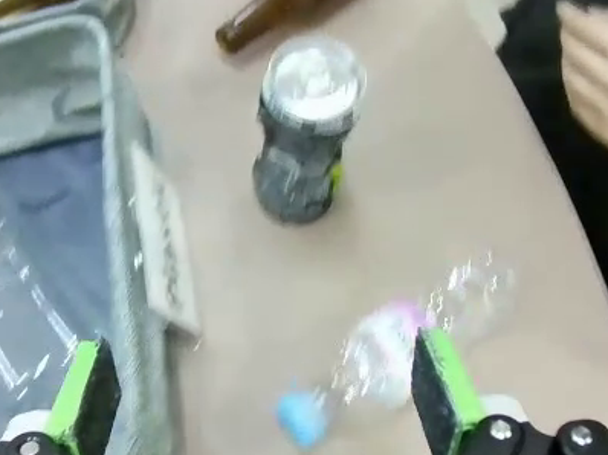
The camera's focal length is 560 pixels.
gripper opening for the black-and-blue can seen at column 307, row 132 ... 4.9 centimetres
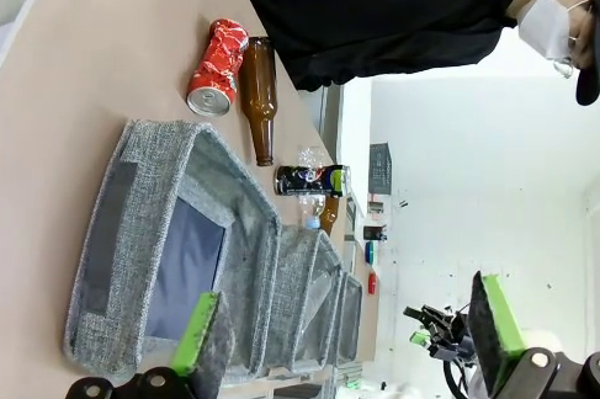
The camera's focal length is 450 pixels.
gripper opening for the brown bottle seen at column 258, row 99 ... 5.4 centimetres
